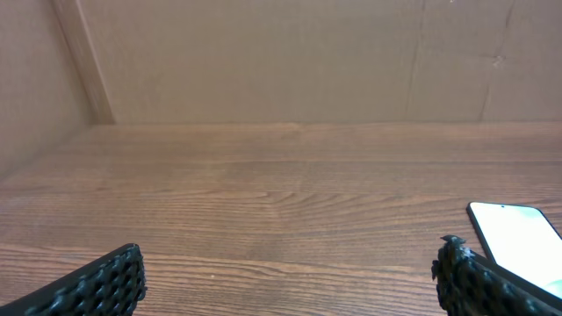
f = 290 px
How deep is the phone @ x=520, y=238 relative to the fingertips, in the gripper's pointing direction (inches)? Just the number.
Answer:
6.2
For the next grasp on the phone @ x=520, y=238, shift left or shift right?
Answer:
right
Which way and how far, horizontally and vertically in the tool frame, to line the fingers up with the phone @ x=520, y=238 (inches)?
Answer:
9.8 right, 5.2 down
